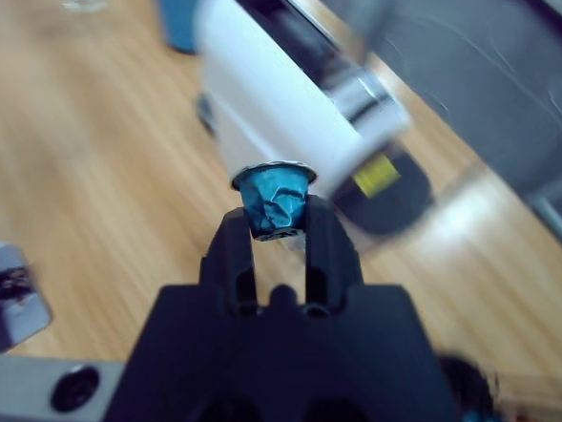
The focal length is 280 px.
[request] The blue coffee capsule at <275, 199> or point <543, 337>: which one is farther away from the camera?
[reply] point <543, 337>
